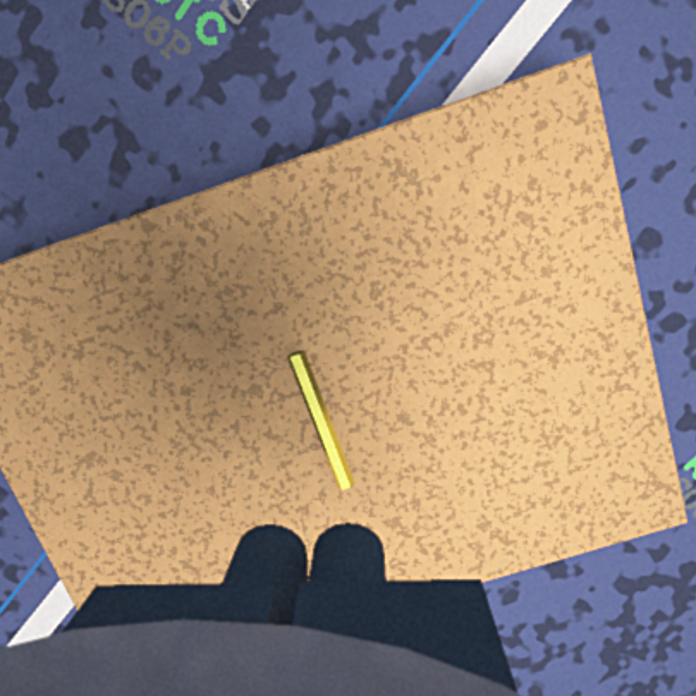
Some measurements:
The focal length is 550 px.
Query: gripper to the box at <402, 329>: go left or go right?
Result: right
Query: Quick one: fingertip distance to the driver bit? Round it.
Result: 6 cm
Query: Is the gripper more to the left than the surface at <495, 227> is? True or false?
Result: true
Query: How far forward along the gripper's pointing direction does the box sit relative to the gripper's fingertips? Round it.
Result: 7 cm
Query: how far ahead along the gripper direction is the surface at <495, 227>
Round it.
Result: 7 cm
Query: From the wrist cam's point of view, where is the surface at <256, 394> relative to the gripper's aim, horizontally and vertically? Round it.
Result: left by 2 cm and up by 1 cm
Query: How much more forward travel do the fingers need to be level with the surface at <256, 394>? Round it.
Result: 7 cm
